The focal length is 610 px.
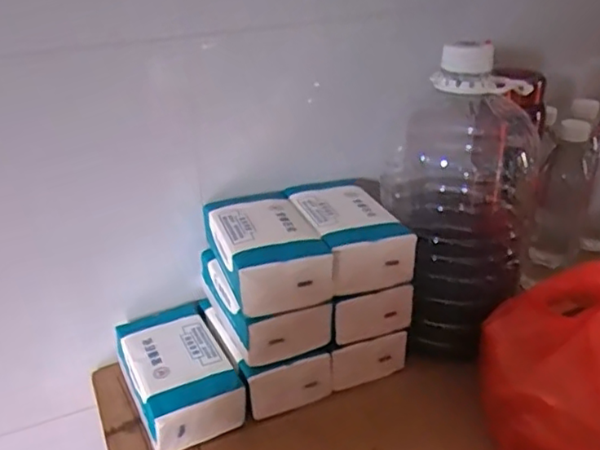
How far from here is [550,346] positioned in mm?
559

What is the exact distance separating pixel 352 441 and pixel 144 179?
17.76 inches

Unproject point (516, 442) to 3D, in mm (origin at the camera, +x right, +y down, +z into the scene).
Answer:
(189, 190, 535)

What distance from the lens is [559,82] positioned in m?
0.824

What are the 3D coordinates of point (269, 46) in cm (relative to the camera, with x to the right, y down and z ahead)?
(-3.6, -21.2, 72.9)

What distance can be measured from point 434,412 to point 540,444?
0.113 m

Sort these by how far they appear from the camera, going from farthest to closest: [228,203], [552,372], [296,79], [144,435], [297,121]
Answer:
[297,121] > [296,79] > [228,203] > [144,435] > [552,372]

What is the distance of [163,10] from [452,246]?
0.372 m

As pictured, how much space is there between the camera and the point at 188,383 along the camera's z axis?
57.9 cm

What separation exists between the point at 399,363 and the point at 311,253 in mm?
188

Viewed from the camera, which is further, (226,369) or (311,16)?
(311,16)

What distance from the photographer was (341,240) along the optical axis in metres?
0.585

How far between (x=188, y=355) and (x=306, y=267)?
0.157m

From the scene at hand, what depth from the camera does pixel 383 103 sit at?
39.51 inches

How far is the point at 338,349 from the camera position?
62.3 centimetres

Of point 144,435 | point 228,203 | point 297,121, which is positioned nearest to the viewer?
point 144,435

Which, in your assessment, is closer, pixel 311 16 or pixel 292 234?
pixel 292 234

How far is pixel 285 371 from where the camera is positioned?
60.6 centimetres

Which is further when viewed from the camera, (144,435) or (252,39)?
(252,39)

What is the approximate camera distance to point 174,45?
24.54 inches

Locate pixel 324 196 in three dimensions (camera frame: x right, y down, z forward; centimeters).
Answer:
(2.6, -3.2, 67.1)

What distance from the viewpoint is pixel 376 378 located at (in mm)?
659

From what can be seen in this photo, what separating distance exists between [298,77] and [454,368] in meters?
0.424
